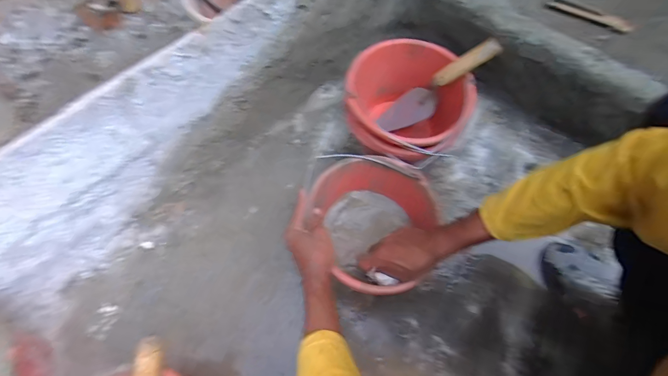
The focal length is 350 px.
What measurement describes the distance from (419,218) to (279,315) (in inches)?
13.51

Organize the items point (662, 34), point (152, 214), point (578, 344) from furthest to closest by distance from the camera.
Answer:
point (662, 34) → point (152, 214) → point (578, 344)

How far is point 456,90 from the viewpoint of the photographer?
2.300 feet

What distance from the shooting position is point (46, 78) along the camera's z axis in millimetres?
1241

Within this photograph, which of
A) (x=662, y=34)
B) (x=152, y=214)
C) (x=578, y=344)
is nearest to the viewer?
(x=578, y=344)

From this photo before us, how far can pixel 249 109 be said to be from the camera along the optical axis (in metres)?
0.800

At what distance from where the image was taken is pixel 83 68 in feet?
4.039

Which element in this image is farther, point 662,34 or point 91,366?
point 662,34

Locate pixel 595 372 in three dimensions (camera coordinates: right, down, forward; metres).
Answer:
(0.466, 0.329, 0.622)

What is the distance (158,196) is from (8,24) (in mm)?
1436

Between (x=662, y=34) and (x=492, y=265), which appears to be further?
(x=662, y=34)

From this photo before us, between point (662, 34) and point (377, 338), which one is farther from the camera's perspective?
point (662, 34)

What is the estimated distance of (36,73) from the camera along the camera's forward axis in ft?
4.171

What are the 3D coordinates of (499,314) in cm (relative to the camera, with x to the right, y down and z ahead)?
(32.5, 24.7, 68.3)

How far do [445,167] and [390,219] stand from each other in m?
0.231

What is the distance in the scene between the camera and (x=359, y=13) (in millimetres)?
833

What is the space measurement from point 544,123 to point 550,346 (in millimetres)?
486

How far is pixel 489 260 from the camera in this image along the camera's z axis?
730mm

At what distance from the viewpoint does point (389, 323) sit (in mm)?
676

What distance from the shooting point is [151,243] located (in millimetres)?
768

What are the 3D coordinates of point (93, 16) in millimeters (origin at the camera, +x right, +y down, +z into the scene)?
(-971, -690, 1407)

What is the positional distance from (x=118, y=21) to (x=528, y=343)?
5.585ft

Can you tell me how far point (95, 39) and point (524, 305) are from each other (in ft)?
5.362
